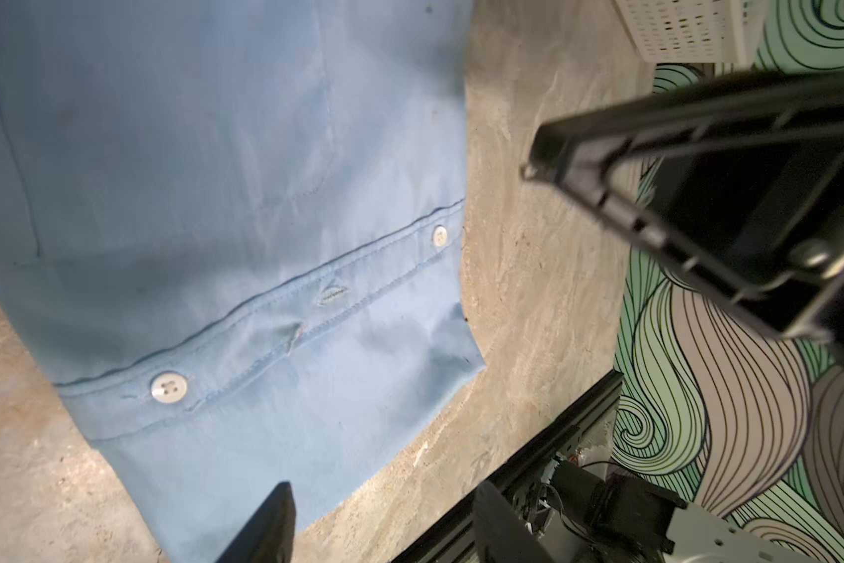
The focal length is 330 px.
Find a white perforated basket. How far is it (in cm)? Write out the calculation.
Pixel: (690, 31)
Edges: (630, 32), (761, 32)
Size in pixels = 761 - 630 = 131 px
Actual size ≈ 14.8 cm
Depth = focal length · actual size / size in pixels = 330 · 14.8 / 131 = 37.3 cm
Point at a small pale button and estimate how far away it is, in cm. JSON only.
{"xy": [170, 385], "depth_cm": 12.6}
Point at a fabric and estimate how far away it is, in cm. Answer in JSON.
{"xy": [190, 171], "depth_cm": 11.4}
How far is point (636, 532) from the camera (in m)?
0.375
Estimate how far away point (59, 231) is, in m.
0.098
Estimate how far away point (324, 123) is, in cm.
13.6
